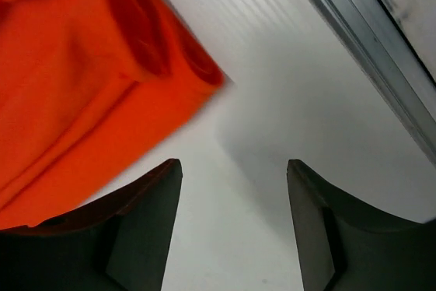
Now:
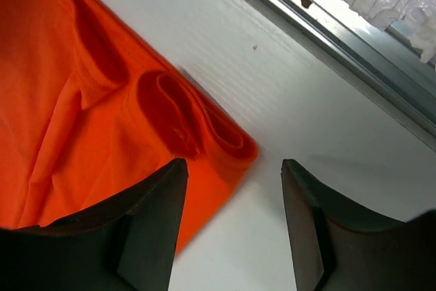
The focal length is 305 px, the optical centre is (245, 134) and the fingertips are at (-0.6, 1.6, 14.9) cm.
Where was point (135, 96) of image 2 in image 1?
[102, 2]
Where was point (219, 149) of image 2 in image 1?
[190, 73]
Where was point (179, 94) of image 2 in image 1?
[150, 7]
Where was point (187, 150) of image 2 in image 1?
[152, 67]
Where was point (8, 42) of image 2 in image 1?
out of view
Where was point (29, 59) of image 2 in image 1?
out of view
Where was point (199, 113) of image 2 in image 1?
[169, 31]
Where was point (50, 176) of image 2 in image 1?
out of view
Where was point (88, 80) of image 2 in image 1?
out of view
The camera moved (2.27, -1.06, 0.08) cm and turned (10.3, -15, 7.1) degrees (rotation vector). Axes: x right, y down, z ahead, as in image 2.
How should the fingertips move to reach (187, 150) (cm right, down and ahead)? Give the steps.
Same point in image 1: (152, 67)
Lens distortion: small
Without the rotation = (152, 67) rotated by (-10.3, 15, -7.1) degrees = (232, 131)
Parallax in x = 232 − 187 = 45 px
Pixels from centre = 232 − 245 = -13 px
Depth = (focal length × move right − pixels from centre × move ahead) ÷ parallax = (305 × 2.27 − (-13) × 0.08) ÷ 45 = (692.35 − (-1.04)) ÷ 45 = 693.39 ÷ 45 = 15.4 cm
Right of the camera = (x − centre x) × depth ÷ focal length = (187 − 245) × 15.4 ÷ 305 = -2.9 cm
Down from the camera = (y − centre y) × depth ÷ focal length = (150 − 134) × 15.4 ÷ 305 = 0.8 cm
Offset = (right, down, depth) − fingertips = (-2.9, 0.8, 15.4) − (-0.6, 1.6, 14.9) = (-2.3, -0.8, 0.5) cm
Between the fingers? maybe
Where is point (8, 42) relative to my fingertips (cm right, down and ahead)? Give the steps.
Same point in image 1: out of view, so can't triangulate
Depth by eye ≈ 21.9 cm
Right of the camera ≈ -17.3 cm
Down from the camera ≈ -6.7 cm
Offset = (right, down, depth) − fingertips = (-17.3, -6.7, 21.9) − (-0.6, 1.6, 14.9) = (-16.7, -8.3, 7.0) cm
Between the fingers? no
